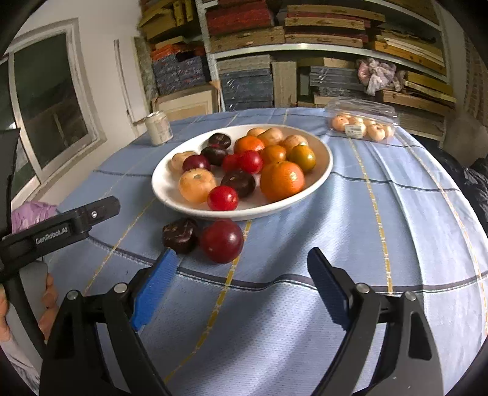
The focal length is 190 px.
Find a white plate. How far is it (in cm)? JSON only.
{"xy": [323, 170], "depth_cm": 20.9}
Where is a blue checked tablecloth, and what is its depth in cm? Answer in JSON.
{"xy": [396, 231], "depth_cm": 15.5}
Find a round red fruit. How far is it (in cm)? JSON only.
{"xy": [222, 240], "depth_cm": 15.3}
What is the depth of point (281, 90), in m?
1.171
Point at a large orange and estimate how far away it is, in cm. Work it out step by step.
Location: (282, 181)
Endpoints: (259, 187), (303, 172)
Size in pixels = sqrt((303 - 259)^2 + (187 - 172)^2) = 46 px
Physical size ≈ 4.9 cm
Depth = focal length * physical size / size in pixels = 190 * 4.9 / 46 = 20.2 cm
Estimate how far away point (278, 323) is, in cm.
10.9
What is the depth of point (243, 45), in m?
0.973
